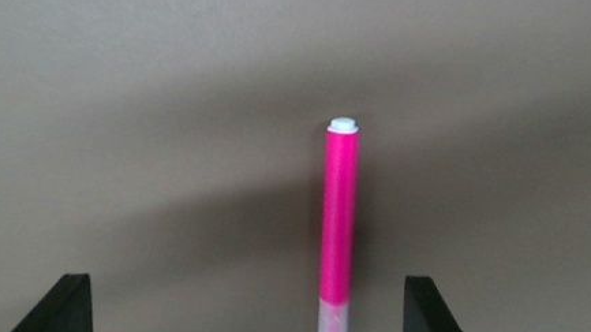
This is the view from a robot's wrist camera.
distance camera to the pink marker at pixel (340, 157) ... 264 millimetres
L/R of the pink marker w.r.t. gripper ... Right
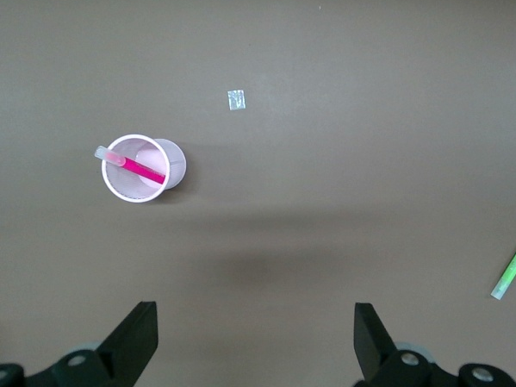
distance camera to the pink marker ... 417 millimetres
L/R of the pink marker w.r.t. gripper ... Left
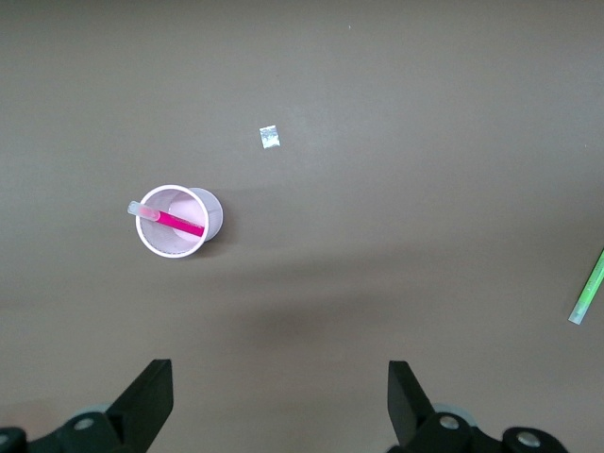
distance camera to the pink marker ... 431 millimetres
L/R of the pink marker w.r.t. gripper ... Left
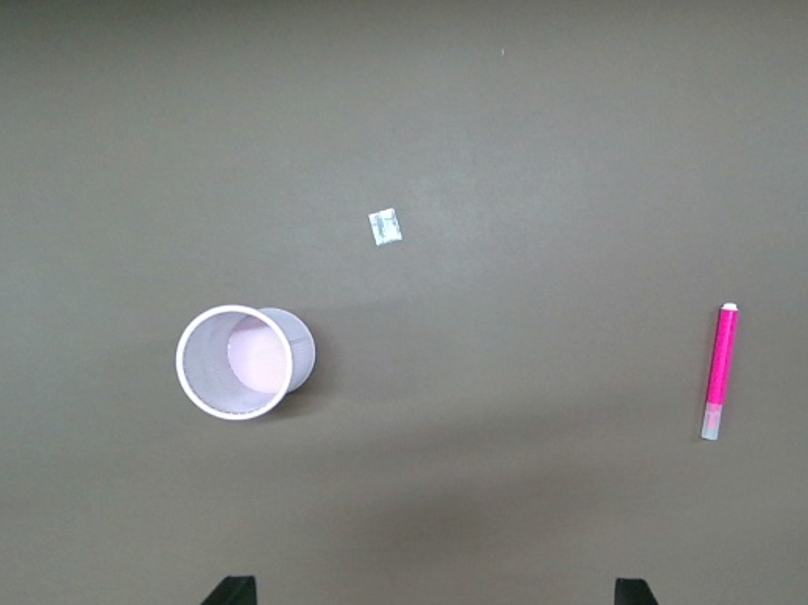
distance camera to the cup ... 552 millimetres
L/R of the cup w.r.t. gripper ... Left
